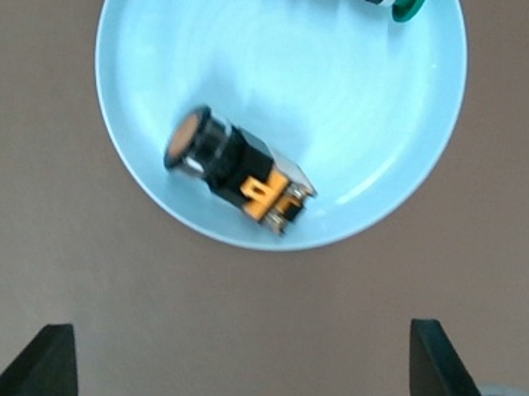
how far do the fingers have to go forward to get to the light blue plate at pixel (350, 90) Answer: 142 millimetres.
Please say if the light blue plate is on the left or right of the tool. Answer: Right.
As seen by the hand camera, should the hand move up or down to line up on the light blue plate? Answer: Up.
